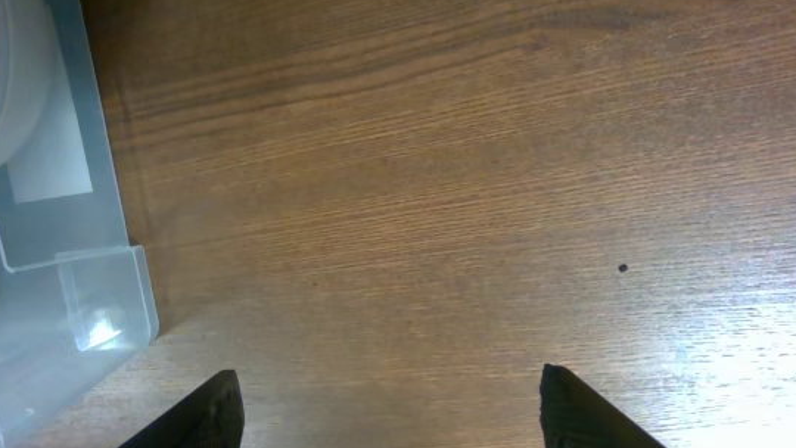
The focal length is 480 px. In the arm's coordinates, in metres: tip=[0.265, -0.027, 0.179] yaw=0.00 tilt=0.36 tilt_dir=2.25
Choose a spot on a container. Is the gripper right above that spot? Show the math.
Container: pixel (49, 305)
Spot straight below the gripper: (456, 233)
Error right in the image: about -0.276 m
Error up in the image: about -0.061 m
Image right, in the arm's axes = (cos(yaw), sin(yaw)) = (cos(0.00), sin(0.00)) = (1.000, 0.000)
Image up, in the arm's axes = (-sin(yaw), cos(yaw)) = (0.000, 1.000)
Move = error right * image right + error up * image up = -0.276 * (1.000, 0.000) + (-0.061) * (0.000, 1.000) = (-0.276, -0.061) m
Target = tip + move = (0.265, -0.027) + (-0.276, -0.061) = (-0.011, -0.088) m
Length of the move = sqrt((-0.276)^2 + (-0.061)^2) = 0.283 m
Lined up (within 0.02 m)? 0.283 >= 0.02, so no
